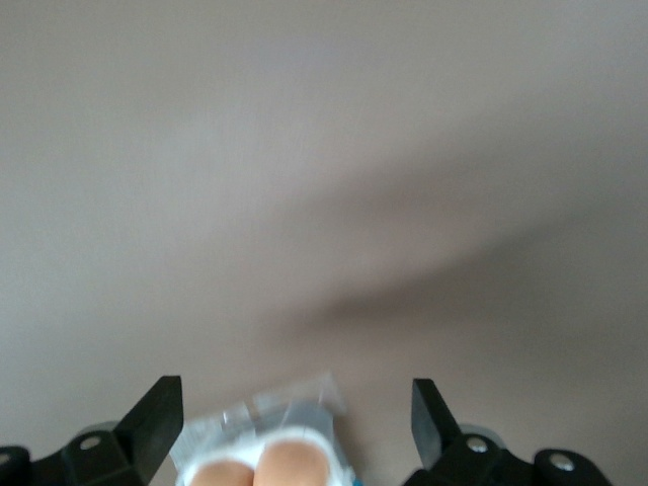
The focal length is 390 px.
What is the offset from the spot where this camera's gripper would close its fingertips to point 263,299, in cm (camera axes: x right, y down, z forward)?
(-2.9, -2.5, 8.3)

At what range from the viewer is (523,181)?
0.221 metres

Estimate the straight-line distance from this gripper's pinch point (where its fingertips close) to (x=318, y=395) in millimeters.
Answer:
101

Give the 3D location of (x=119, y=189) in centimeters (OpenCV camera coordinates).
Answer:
(-12.8, -3.4, 24.1)

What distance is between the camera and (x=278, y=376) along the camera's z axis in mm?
256

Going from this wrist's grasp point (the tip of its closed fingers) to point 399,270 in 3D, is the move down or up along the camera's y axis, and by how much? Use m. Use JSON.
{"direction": "up", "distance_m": 0.044}

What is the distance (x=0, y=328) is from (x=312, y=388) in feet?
0.714

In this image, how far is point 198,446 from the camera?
27.0 centimetres

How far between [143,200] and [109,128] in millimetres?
47

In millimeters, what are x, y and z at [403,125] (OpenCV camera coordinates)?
(43, -68, 221)

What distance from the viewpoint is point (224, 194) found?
9.31 inches

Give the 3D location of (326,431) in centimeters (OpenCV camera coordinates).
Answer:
(0.0, 11.5, 24.0)

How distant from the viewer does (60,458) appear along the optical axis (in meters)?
0.102

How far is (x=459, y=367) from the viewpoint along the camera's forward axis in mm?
245

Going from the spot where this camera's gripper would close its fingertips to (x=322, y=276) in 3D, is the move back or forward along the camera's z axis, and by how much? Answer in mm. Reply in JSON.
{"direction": "forward", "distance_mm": 78}

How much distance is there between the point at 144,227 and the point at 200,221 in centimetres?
3.7

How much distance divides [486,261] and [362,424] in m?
0.132

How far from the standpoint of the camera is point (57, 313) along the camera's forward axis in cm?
26.1

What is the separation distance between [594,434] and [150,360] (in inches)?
11.50

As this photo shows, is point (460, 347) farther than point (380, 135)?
Yes

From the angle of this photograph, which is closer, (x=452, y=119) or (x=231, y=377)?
(x=452, y=119)

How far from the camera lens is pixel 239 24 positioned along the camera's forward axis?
8.56 inches

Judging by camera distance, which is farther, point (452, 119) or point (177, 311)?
point (177, 311)

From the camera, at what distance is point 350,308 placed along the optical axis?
0.800 ft

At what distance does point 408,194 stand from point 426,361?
4.16 inches
